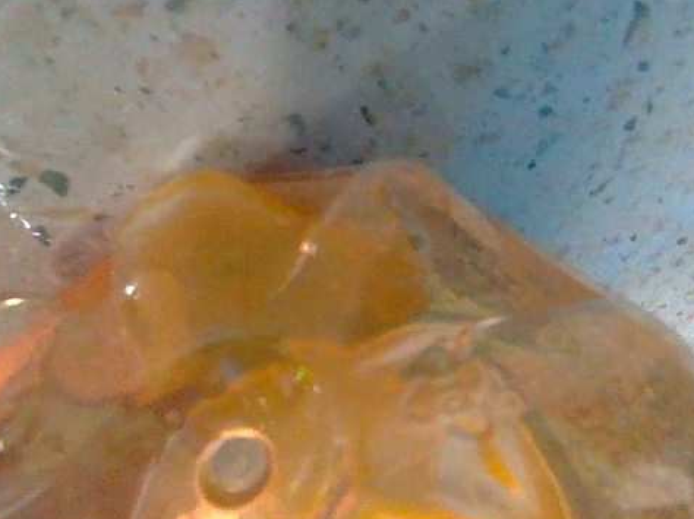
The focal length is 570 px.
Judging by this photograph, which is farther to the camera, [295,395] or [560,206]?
[560,206]

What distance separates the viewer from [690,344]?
13.0cm

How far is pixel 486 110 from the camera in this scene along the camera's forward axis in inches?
2.62

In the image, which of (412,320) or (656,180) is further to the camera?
(656,180)

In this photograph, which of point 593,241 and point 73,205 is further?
point 593,241

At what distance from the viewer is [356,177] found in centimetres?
6.4

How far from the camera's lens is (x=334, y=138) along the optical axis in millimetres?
60

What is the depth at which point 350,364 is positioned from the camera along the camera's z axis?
0.061 meters

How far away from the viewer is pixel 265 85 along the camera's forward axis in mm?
53

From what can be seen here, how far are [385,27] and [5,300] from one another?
0.164 feet

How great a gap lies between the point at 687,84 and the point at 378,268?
0.160ft

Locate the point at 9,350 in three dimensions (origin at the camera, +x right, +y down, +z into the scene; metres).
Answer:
(-0.037, 0.010, 0.061)

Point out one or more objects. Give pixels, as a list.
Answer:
- orange-tinted clear bottle (328, 391)

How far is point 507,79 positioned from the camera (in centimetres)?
6.5

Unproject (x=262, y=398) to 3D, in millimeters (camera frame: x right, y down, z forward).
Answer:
(-9, 14, 58)

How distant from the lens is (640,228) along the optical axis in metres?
0.093
